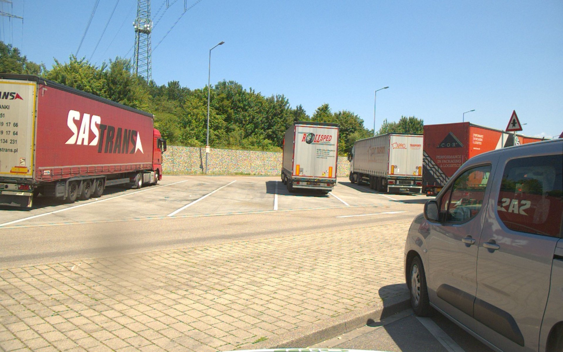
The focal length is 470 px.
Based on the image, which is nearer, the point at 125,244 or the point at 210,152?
the point at 125,244

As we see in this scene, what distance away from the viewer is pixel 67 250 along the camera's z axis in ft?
27.8

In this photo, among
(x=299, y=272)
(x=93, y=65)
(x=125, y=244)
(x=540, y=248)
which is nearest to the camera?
(x=540, y=248)

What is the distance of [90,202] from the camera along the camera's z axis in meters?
18.6

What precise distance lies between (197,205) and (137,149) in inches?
298

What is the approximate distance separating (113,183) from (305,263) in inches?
667

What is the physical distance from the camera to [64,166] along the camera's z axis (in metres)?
16.8

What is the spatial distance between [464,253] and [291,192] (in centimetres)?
2526

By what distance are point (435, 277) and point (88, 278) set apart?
4.16 metres

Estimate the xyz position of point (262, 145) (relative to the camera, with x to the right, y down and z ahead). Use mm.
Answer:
(-2830, -3287, 57927)

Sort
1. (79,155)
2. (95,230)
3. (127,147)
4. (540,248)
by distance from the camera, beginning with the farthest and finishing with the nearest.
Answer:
(127,147), (79,155), (95,230), (540,248)

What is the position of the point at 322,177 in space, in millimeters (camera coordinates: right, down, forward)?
(2194, 281, 28887)

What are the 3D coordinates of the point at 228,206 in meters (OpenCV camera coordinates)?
(-2.34, 1.31, 19.21)

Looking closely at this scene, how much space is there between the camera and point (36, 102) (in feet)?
48.2

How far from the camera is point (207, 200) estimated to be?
21296 millimetres

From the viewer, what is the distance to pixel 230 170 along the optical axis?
5072cm

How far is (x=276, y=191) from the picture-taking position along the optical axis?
2939 cm

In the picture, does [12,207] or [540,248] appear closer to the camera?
[540,248]

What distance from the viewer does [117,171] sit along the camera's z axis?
22095 millimetres

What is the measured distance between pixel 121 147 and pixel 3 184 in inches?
312

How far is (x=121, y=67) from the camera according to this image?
4495cm

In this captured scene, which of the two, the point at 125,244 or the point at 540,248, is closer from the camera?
the point at 540,248

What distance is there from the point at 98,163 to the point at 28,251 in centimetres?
1203
